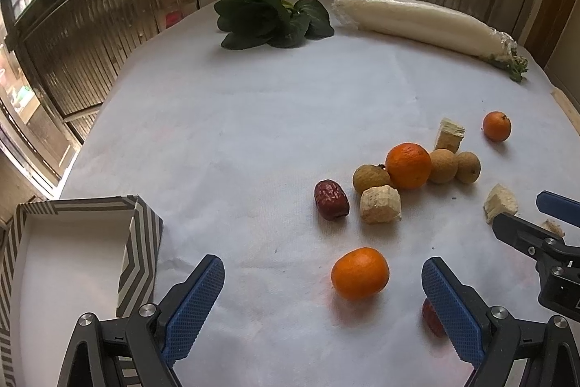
<question>The red date or the small orange, which one's closer?
A) the red date B) the small orange</question>
<answer>B)</answer>
<question>How wide does the hand have to open to take the small orange?
A) 3 cm B) 2 cm</question>
<answer>A)</answer>
<question>From this vantage point, how far off is the striped open box?
A) 7 cm B) 12 cm</question>
<answer>B)</answer>
<question>Edge to edge, how wide is the red date?
A) 2 cm B) 4 cm</question>
<answer>A)</answer>
<question>What's the camera's distance to the long wrapped white radish?
A) 29 cm B) 57 cm</question>
<answer>A)</answer>
